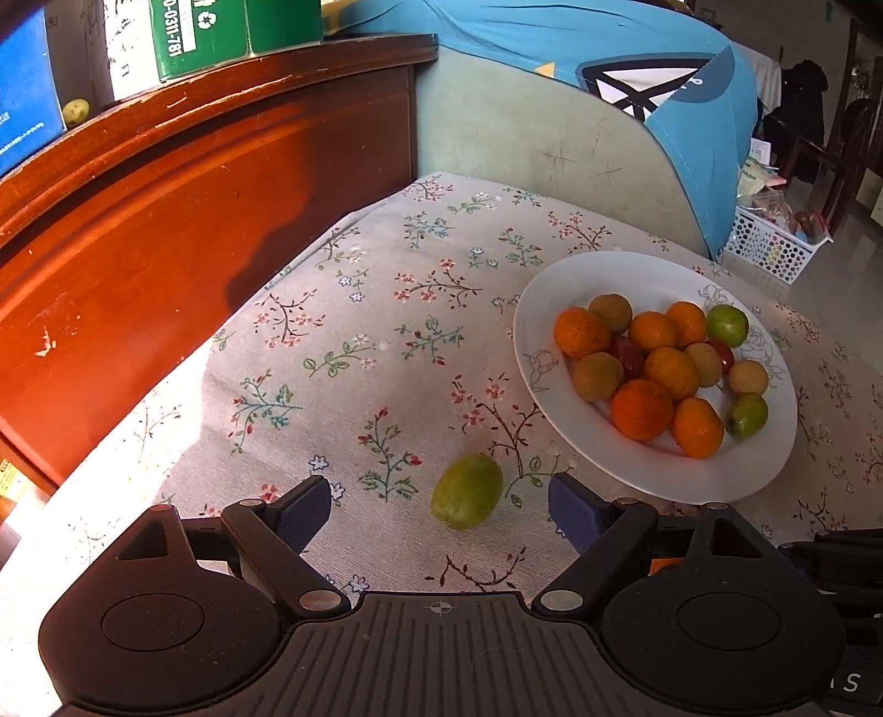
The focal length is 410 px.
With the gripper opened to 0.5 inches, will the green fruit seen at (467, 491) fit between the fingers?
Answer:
Nope.
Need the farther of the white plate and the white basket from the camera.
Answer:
The white basket.
